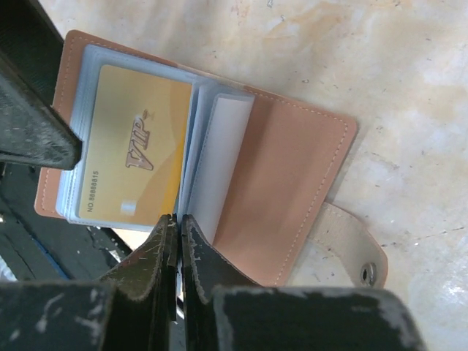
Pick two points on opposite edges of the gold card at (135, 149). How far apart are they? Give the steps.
Actual size ≈ 8.2 cm
Edge pixels: (125, 222), (147, 74)
Size in pixels = √((147 − 125)² + (222 − 74)²) = 150 px
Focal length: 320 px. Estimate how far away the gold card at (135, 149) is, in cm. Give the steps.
Distance = focal length × actual size / size in pixels = 320 × 8.2 / 150 = 17.5 cm
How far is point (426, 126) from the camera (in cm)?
13.2
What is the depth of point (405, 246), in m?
0.139
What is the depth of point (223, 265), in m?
0.088
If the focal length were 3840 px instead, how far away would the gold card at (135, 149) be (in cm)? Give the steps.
Distance = focal length × actual size / size in pixels = 3840 × 8.2 / 150 = 209.9 cm
